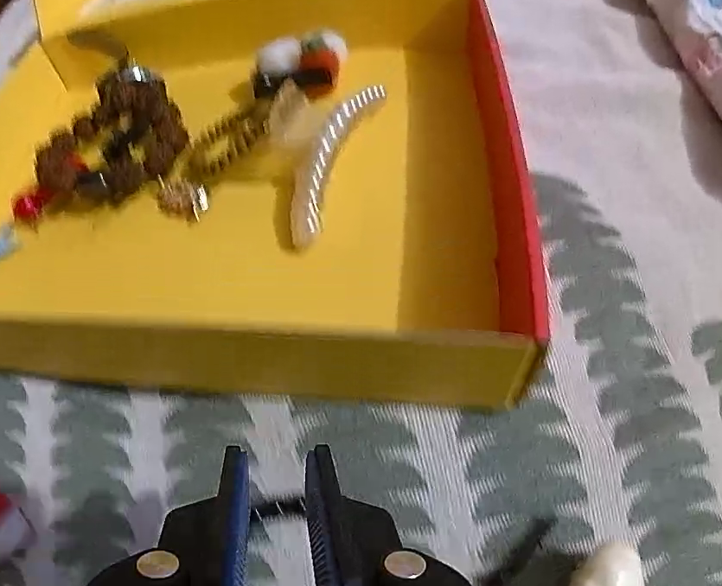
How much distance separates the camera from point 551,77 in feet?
1.05

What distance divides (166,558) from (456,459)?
145mm

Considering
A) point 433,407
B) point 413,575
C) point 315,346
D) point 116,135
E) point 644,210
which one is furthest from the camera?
point 116,135

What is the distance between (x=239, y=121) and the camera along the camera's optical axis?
0.29 m

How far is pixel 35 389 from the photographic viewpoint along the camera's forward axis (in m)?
0.24

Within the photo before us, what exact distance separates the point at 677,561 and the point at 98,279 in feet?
1.00

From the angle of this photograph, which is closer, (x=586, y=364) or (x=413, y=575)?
(x=413, y=575)

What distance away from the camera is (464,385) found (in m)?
0.19

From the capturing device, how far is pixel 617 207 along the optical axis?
26.2 centimetres

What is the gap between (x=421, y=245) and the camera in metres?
0.25

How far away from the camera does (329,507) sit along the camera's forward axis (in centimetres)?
9.1

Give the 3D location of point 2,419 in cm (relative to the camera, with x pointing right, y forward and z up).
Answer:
(-18.7, 23.0, -6.6)

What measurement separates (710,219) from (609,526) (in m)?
0.19

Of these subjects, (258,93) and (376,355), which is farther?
(258,93)

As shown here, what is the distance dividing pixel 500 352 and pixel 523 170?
75 millimetres

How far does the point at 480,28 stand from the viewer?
0.28 m

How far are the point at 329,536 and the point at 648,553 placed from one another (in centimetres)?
16.7

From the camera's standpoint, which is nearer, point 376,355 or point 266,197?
point 376,355

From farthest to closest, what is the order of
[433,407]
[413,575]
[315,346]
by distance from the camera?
[433,407], [315,346], [413,575]

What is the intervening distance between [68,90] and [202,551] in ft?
1.38

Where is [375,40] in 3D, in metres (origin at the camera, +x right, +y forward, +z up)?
(0.015, 0.337, 0.172)

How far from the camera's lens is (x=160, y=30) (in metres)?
0.33

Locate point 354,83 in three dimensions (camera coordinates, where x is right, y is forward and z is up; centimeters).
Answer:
(-0.1, 32.1, 13.2)
